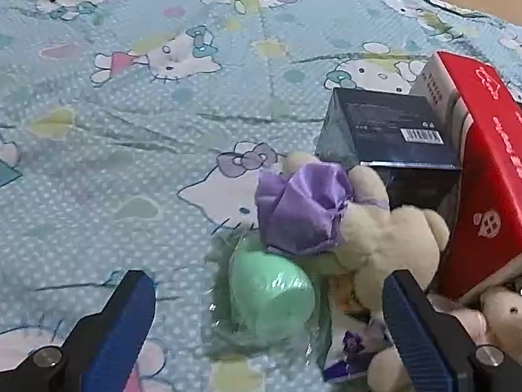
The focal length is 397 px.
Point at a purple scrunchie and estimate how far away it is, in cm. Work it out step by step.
Pixel: (301, 208)
Endpoints: (256, 216), (351, 201)
Span in pixels = √((351 − 256)² + (216 − 201)²) = 96 px
True span ≈ 4.9 cm
Distance from the camera = focal length × true span ÷ span in pixels = 397 × 4.9 ÷ 96 = 20.3 cm
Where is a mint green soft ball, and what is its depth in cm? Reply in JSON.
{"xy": [268, 299], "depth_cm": 18.4}
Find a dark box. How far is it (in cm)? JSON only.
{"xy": [388, 134], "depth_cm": 24.0}
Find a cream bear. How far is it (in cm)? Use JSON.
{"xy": [395, 238], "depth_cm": 19.0}
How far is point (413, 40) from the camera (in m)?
0.442
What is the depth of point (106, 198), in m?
0.234
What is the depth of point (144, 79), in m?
0.304
